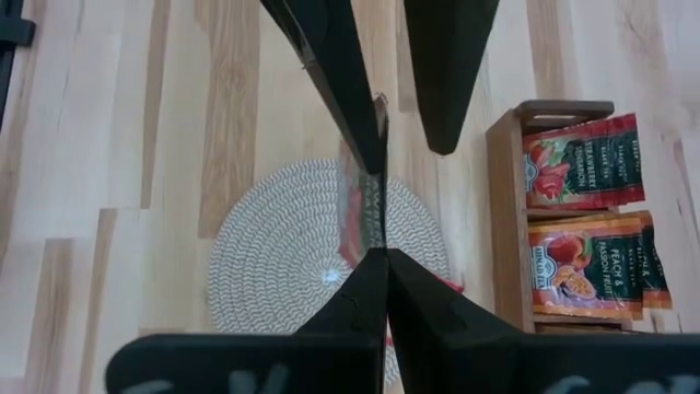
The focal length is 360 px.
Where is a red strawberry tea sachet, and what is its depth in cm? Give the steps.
Pixel: (582, 158)
Opposite edges: (577, 126), (586, 208)
Apparent size = √((586 - 577)² + (208 - 126)²) = 82 px
Real size ≈ 6.4 cm
Depth = focal length · real size / apparent size = 360 · 6.4 / 82 = 28.1 cm
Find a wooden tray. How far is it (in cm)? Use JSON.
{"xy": [540, 115], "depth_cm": 27.0}
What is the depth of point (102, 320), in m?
0.29
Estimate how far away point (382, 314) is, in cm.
6.6
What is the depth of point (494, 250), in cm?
30.1
